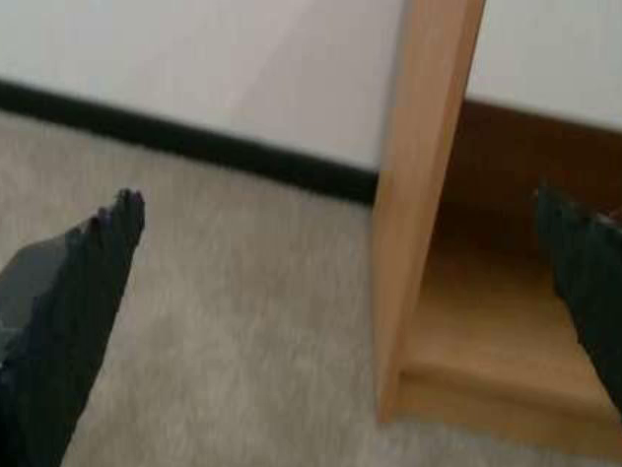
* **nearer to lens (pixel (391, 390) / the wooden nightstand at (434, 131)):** the wooden nightstand at (434, 131)
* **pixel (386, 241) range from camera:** 59 cm
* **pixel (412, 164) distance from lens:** 48 cm
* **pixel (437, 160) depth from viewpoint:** 39 cm
